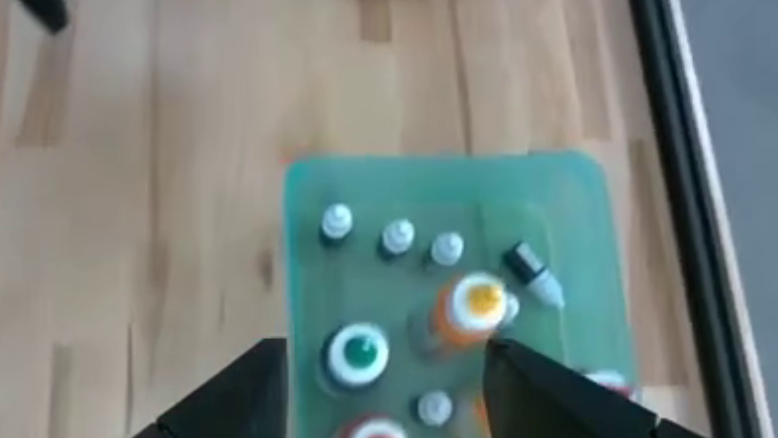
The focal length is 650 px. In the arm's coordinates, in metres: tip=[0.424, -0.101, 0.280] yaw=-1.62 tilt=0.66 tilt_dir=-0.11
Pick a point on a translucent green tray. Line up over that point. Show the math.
Translucent green tray: at (572, 208)
Spot straight below the gripper: (341, 436)
Error right in the picture ≈ 0.160 m
Error up in the picture ≈ 0.154 m
Picture right, in the arm's axes = (cos(yaw), sin(yaw)) = (cos(-1.62), sin(-1.62)) = (-0.049, -0.999)
Picture up, in the arm's axes = (-sin(yaw), cos(yaw)) = (0.999, -0.049)
Move = error right × picture right + error up × picture up = 0.160 × (-0.049, -0.999) + 0.154 × (0.999, -0.049) = (0.146, -0.167) m
Target = tip + move = (0.424, -0.101) + (0.146, -0.167) = (0.570, -0.268) m
Distance to move = √(0.146² + (-0.167)²) = 0.222 m
Lined up already (within 0.02 m)? 0.222 ≥ 0.02, so no
